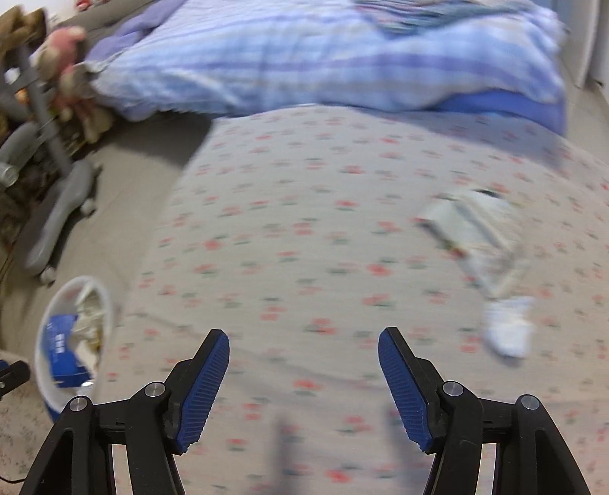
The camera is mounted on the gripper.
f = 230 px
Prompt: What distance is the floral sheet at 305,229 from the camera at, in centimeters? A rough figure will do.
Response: 25

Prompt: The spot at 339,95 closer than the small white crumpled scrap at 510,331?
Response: No

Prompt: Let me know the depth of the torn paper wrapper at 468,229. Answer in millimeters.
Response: 207

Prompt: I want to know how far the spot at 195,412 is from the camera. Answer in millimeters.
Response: 70

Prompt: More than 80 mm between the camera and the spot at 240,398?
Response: Yes

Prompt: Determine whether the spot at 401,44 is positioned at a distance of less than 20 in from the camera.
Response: Yes

